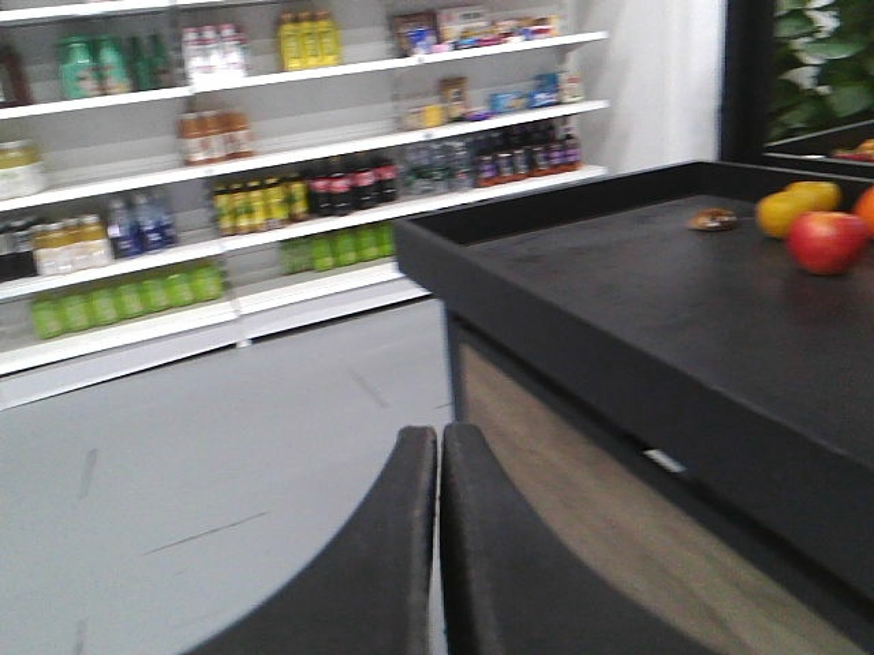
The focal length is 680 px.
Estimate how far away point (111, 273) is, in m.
2.524
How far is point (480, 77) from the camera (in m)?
3.206
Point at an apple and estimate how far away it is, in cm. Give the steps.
Location: (826, 242)
Opposite edges: (827, 212), (827, 274)
Size in pixels = 274 - 212 = 62 px
Actual size ≈ 8.5 cm
Distance = focal length · actual size / size in pixels = 680 · 8.5 / 62 = 93.2 cm
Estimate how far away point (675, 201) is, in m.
1.413
